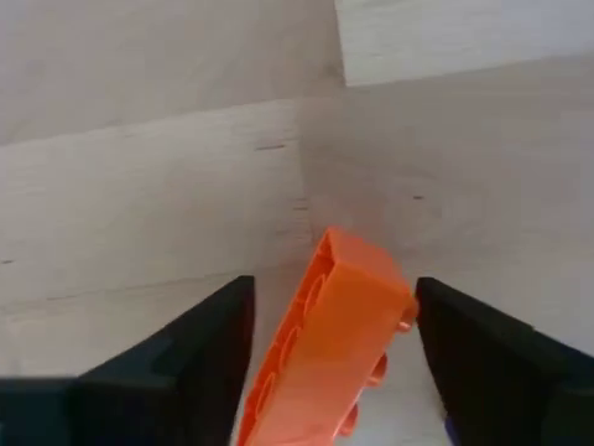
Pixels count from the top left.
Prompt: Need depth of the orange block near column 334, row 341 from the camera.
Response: roughly 8.3 centimeters

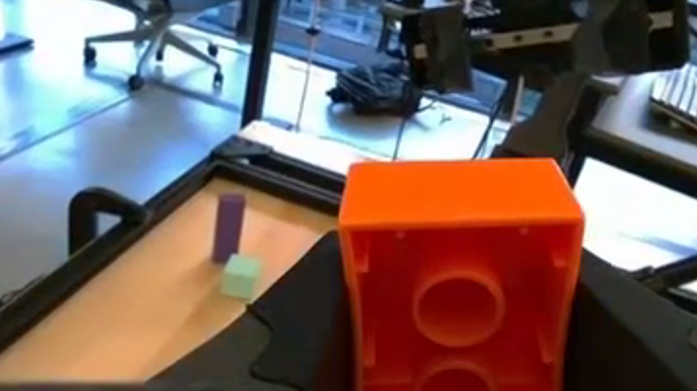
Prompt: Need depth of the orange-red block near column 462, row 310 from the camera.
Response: roughly 8.6 centimeters

